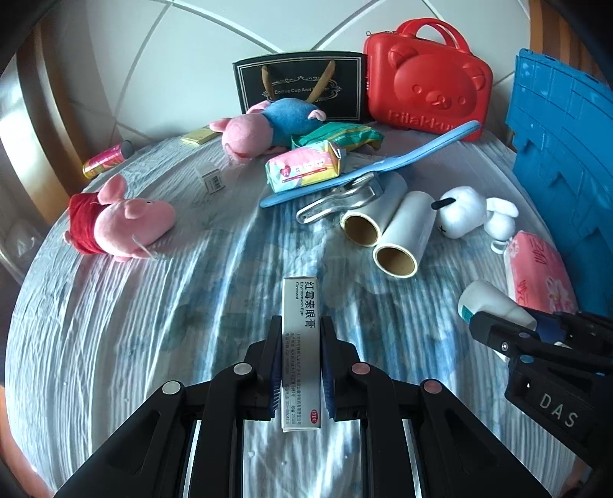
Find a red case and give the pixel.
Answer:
(426, 95)

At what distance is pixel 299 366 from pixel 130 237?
0.248 m

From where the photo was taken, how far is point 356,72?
0.372 m

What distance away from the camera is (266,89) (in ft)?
1.279

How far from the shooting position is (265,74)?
36.6 centimetres

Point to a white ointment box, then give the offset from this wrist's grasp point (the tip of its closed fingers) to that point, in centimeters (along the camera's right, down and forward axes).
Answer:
(301, 336), offset (0.0, -0.2, -3.0)

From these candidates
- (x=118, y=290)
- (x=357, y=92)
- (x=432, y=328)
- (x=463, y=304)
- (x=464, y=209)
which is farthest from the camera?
(x=357, y=92)

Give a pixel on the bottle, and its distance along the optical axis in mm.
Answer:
[487,306], 115 mm

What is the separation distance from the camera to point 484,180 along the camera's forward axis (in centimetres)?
32.9

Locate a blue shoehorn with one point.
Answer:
[367, 168]

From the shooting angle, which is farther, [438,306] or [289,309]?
[438,306]

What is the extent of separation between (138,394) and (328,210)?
28.2 cm

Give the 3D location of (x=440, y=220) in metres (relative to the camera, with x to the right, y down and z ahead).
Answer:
(0.158, -0.046, 0.233)

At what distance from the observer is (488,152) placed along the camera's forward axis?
404 millimetres

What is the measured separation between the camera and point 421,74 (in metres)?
0.309

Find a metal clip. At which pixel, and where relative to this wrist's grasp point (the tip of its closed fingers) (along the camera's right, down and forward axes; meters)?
[340,195], offset (0.038, -0.100, 0.096)

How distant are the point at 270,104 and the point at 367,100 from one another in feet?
0.763

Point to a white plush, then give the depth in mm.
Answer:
[467, 215], 210 mm

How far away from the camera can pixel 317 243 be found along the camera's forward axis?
25.2 centimetres

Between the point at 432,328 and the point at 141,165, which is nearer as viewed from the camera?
the point at 432,328

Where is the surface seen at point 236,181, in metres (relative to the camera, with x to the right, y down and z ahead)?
(-0.104, -0.126, 0.351)

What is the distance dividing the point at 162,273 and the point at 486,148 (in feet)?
2.419

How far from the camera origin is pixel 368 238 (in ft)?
0.806
